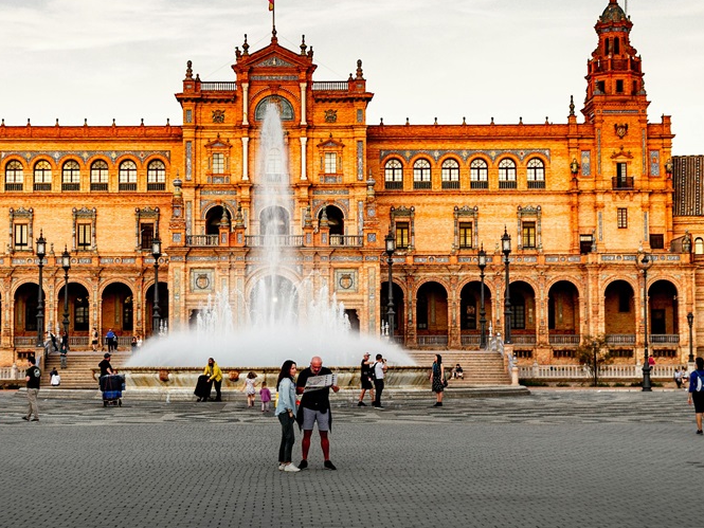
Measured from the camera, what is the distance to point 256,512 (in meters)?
15.6

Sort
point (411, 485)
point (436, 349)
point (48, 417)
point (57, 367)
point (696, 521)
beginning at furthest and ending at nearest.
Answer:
point (436, 349) → point (57, 367) → point (48, 417) → point (411, 485) → point (696, 521)

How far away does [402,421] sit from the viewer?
108 ft

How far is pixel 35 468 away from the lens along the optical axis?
815 inches

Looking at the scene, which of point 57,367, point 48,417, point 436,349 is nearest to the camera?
point 48,417

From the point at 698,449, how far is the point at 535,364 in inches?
1755

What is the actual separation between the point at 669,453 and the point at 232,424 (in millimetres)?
11470

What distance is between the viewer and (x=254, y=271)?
76.2m

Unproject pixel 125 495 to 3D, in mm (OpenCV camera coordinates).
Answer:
(-2981, 3057, 17090)

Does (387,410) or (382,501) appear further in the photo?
(387,410)

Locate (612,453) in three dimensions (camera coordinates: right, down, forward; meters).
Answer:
(4.65, 3.40, 24.06)

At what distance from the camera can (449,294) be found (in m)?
80.7

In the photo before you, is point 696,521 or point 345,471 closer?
point 696,521

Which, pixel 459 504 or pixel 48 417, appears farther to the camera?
pixel 48 417

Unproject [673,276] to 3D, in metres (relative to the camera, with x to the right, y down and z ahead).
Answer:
(19.52, 0.76, 81.68)

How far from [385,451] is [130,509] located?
29.4ft

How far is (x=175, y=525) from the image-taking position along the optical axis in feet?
47.6

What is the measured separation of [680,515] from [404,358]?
43280 millimetres

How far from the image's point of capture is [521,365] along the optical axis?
68353mm

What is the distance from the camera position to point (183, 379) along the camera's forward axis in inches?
1802

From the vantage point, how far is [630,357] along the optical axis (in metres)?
79.5

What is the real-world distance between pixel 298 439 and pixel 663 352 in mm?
58451

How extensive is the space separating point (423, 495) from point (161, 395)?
95.4ft
